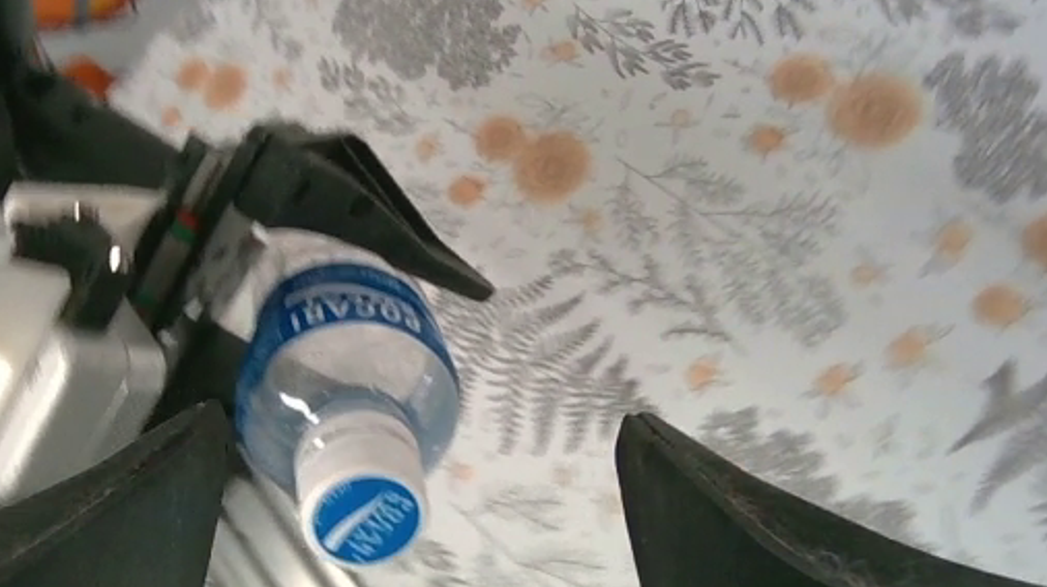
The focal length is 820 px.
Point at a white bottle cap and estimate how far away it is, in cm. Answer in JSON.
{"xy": [359, 474], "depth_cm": 17.9}
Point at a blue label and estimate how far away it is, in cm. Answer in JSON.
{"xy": [369, 519], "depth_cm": 18.3}
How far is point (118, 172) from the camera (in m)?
0.237
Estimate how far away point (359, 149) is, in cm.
28.4
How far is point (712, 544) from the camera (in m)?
0.099
